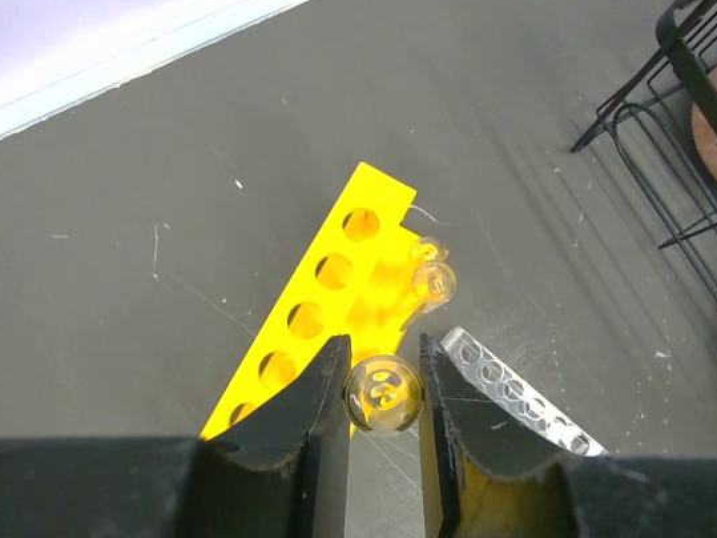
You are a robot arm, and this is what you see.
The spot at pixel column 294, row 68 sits 16.8 inches from the camera.
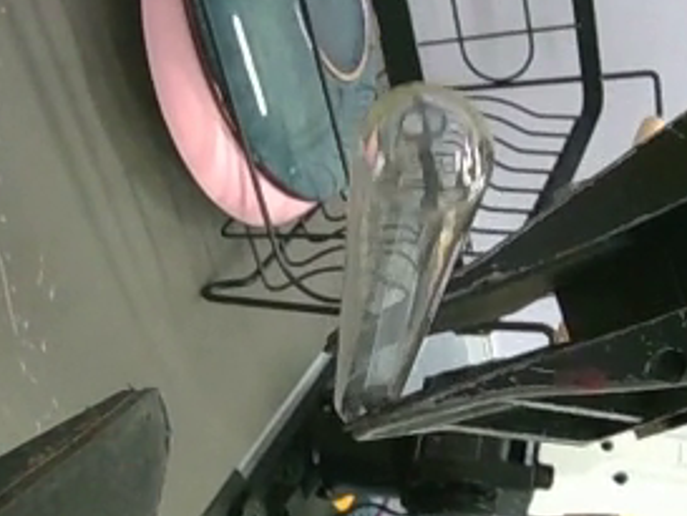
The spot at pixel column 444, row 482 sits 21.1 inches from the camera.
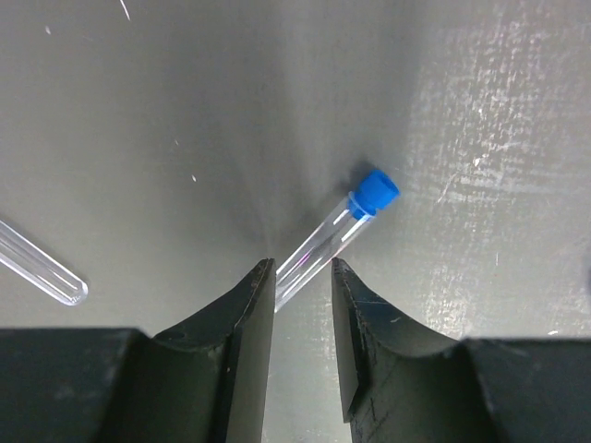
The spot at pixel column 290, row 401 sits 8.5 inches from the camera.
